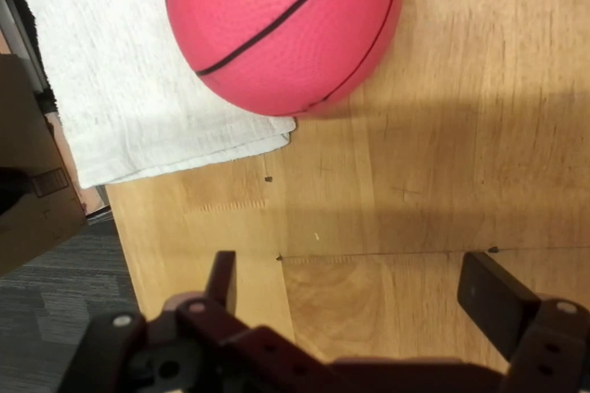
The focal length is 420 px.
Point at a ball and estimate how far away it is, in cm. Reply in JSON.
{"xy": [282, 55], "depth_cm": 17.6}
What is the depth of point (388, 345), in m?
0.332
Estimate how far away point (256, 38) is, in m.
0.173
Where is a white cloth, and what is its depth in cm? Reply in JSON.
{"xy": [150, 126], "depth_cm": 32.2}
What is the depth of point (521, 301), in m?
0.125
